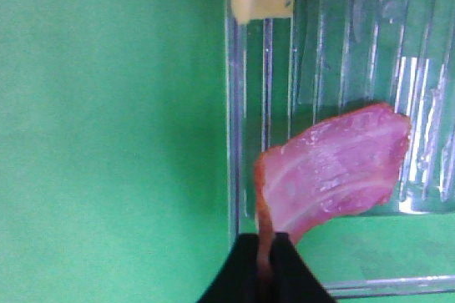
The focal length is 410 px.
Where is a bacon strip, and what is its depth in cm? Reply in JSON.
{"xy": [341, 177], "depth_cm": 17.5}
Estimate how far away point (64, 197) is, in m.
0.177
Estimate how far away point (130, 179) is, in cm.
17.8
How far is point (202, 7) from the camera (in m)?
0.159
